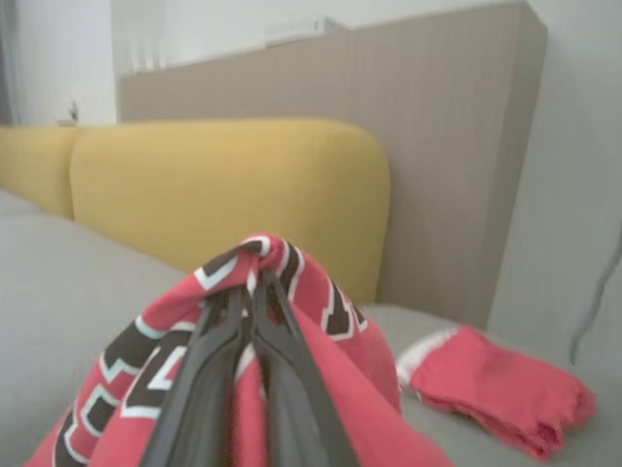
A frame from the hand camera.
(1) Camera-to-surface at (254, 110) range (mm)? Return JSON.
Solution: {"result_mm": 1094}
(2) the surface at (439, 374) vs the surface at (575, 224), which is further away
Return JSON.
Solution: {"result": "surface at (575, 224)"}
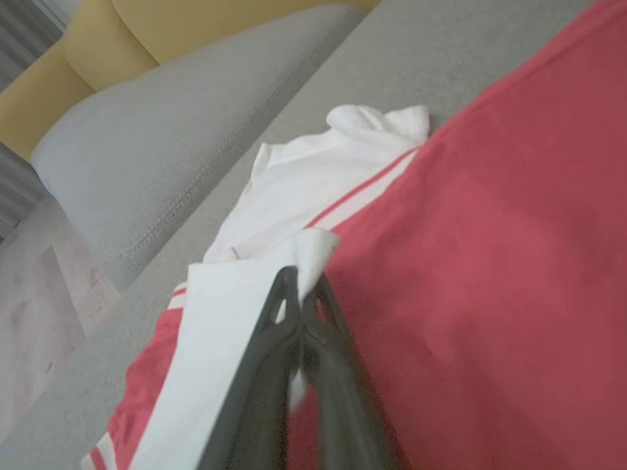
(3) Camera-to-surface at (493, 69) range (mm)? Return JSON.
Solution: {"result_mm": 174}
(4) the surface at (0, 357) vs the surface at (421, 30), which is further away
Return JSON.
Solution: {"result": "surface at (0, 357)"}
